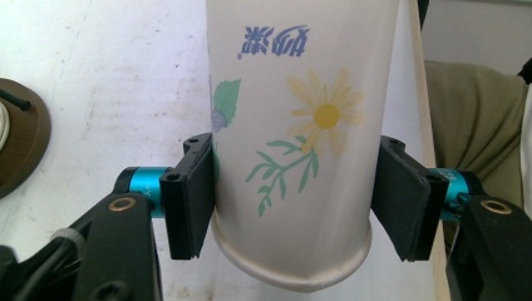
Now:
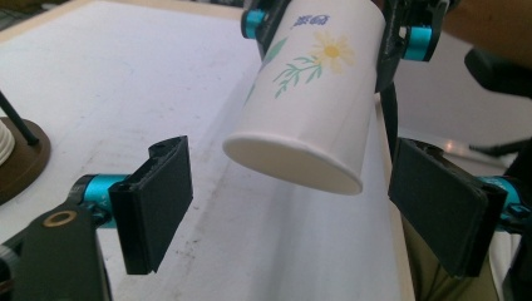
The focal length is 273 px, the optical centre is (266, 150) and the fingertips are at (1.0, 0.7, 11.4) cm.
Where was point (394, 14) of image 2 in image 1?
out of view
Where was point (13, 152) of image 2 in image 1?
[11, 123]
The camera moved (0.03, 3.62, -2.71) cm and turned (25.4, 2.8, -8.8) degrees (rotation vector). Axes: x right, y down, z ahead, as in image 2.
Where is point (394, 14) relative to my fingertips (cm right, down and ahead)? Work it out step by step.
In image 1: out of view, so can't triangulate
Depth: about 12.4 cm
Right of the camera = (x - centre x) * depth / focal length = (394 - 266) * 12.4 / 273 = 5.8 cm
Down from the camera = (y - centre y) * depth / focal length = (14 - 150) * 12.4 / 273 = -6.2 cm
From the fingertips = (right, down, depth) - fingertips = (5.8, -6.2, 12.4) - (1.0, 0.7, 11.4) = (4.8, -6.9, 1.0) cm
Between the fingers? no
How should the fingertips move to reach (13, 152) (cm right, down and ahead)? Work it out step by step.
In image 1: (11, 123)
Lens distortion: small
Corrected for the turn = (11, 123) rotated by (-25.4, -2.8, 8.8) degrees = (-24, 205)
Shift in y = 205 - 152 = 53 px
Pixels from centre = 205 - 150 = 55 px
Depth = (focal length * move down - pixels from centre * move ahead) / shift = (273 * 3.62 - 55 * (-2.71)) / 53 = (988.26 - (-149.05)) / 53 = 1137.31 / 53 = 21.5 cm
Right of the camera: about -20.1 cm
Down from the camera: about 0.1 cm
From the fingertips = (right, down, depth) - fingertips = (-20.1, 0.1, 21.5) - (1.0, 0.7, 11.4) = (-21.1, -0.6, 10.1) cm
Between the fingers? no
